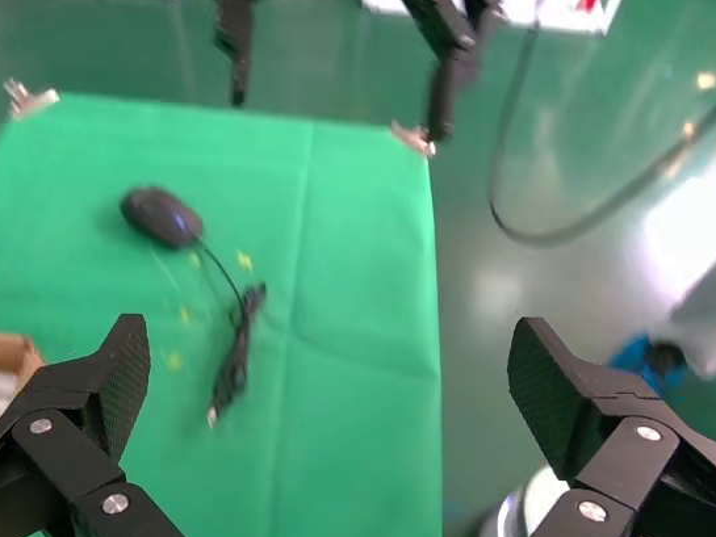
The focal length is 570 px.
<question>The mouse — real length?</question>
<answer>About 10.0 cm.</answer>
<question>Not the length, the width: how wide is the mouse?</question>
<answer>About 5.4 cm, judging by the image.</answer>
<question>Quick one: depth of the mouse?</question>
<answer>Approximately 64.1 cm.</answer>
